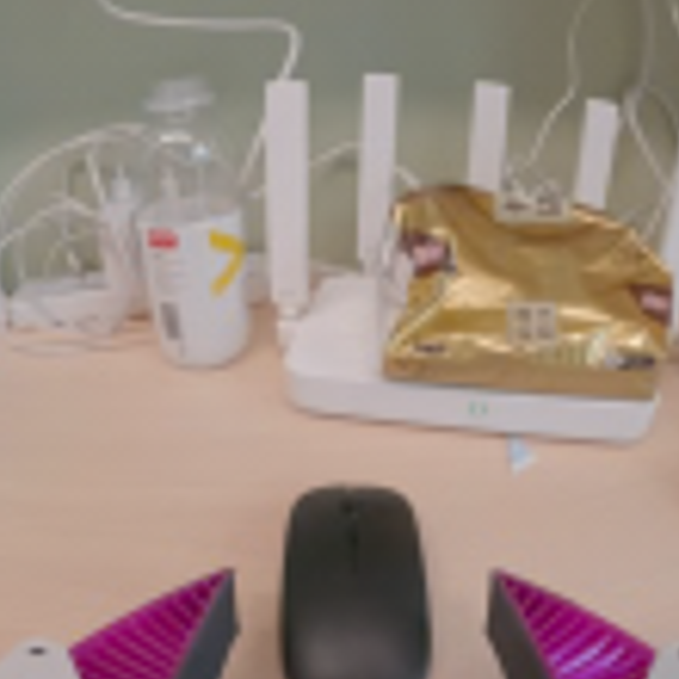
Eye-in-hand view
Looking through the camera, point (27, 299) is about 400 millimeters away.
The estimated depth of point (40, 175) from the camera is 410 millimeters.
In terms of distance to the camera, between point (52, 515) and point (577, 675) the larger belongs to point (52, 515).
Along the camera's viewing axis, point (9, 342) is 393 millimeters out.
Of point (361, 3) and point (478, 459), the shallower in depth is point (478, 459).
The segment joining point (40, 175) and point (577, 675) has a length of 500 millimeters.
